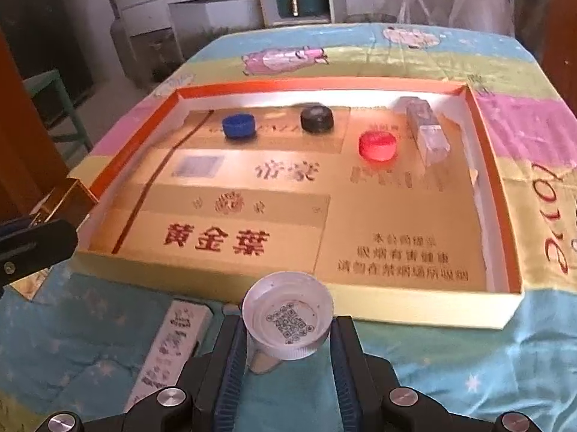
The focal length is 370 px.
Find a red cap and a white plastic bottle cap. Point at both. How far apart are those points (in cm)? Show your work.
Red cap: at (376, 145), depth ≈ 26.9 cm
White plastic bottle cap: at (289, 308), depth ≈ 12.4 cm
Gap in the image plane ≈ 11.1 cm
Depth gap = 26.9 − 12.4 = 14.5 cm
Distance = √(gap in the image plane² + depth gap²) = √(11.1² + 14.5²) = 18.3 cm
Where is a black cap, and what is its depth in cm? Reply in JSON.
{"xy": [316, 118], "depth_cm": 31.5}
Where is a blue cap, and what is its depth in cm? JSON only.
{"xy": [239, 126], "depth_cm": 31.7}
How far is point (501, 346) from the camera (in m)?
0.17
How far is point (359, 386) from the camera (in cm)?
7.9
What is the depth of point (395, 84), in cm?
31.4
